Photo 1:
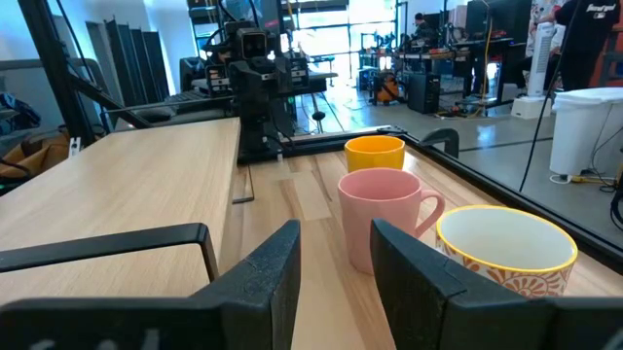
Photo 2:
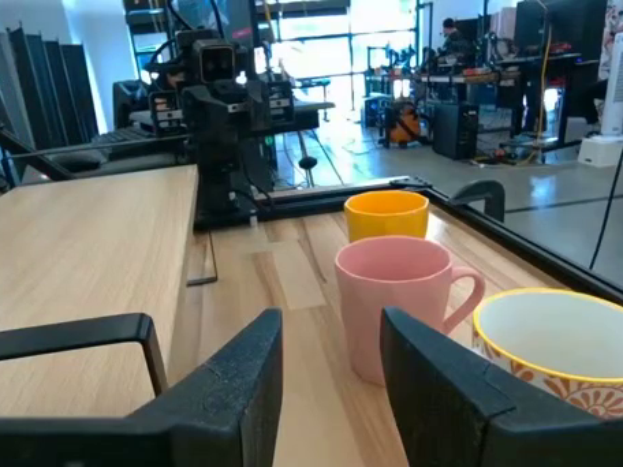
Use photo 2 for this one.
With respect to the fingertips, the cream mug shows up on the right side of the frame.
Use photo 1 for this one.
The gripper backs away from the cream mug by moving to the left.
